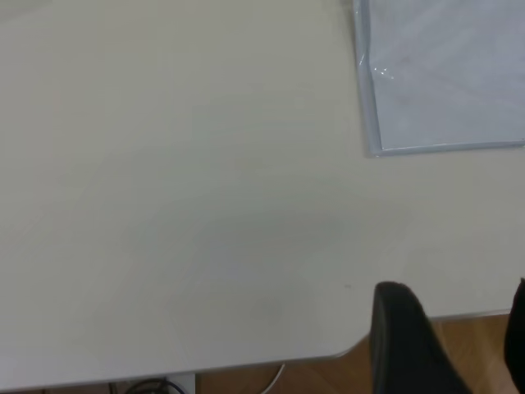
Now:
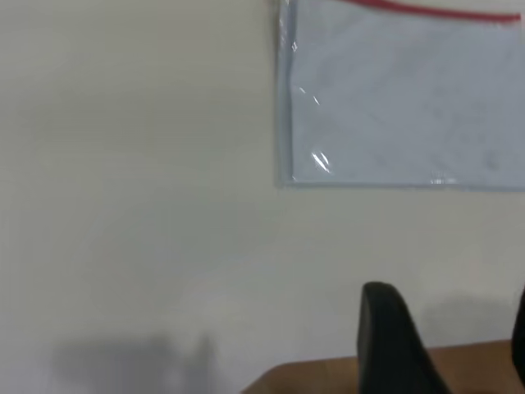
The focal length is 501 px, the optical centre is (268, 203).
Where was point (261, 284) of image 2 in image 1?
[358, 245]
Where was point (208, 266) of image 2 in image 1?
[305, 231]
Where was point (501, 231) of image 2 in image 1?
out of view
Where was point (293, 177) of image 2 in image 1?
[381, 147]
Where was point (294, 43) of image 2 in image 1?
[370, 32]
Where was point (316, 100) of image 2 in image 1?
[397, 76]
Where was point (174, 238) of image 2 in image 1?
[270, 208]
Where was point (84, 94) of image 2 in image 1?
[185, 96]
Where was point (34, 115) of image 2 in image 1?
[145, 116]
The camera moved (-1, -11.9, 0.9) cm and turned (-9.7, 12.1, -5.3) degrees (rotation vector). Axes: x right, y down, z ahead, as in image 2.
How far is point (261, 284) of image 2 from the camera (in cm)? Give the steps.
Match in image 1: (358, 245)
Lens distortion: small
Corrected for the turn = (358, 245) rotated by (9.7, -12.1, 5.3) degrees = (251, 163)
Parallax in y = 163 − 284 = -121 px
Pixels from centre = 163 − 203 = -40 px
Depth = (focal length × move down − pixels from centre × move ahead) / parallax = (501 × (-11.9) − (-40) × 0.9) / (-121) = (-5961.9 − (-36)) / (-121) = -5925.9 / (-121) = 49.0 cm
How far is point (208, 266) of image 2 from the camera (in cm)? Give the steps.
Match in image 1: (305, 231)
Lens distortion: small
Corrected for the turn = (305, 231) rotated by (9.7, -12.1, 5.3) degrees = (200, 144)
Parallax in y = 144 − 266 = -122 px
Pixels from centre = 144 − 203 = -59 px
Depth = (focal length × move down − pixels from centre × move ahead) / parallax = (501 × (-11.9) − (-59) × 0.9) / (-122) = (-5961.9 − (-53.1)) / (-122) = -5908.8 / (-122) = 48.4 cm
